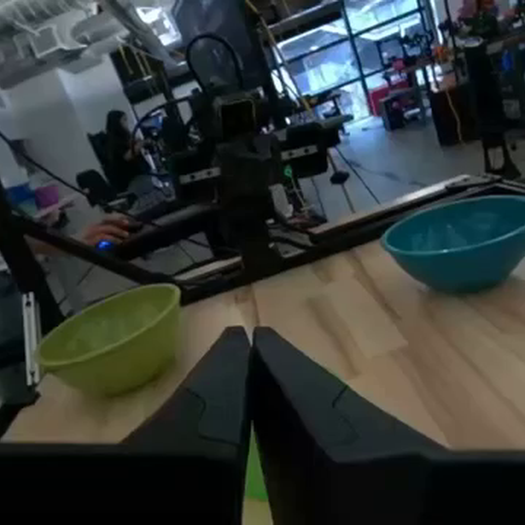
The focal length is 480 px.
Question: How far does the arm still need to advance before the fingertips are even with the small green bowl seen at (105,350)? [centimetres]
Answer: 34.5 centimetres

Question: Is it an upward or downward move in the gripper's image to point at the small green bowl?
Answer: down

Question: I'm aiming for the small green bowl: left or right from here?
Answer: left

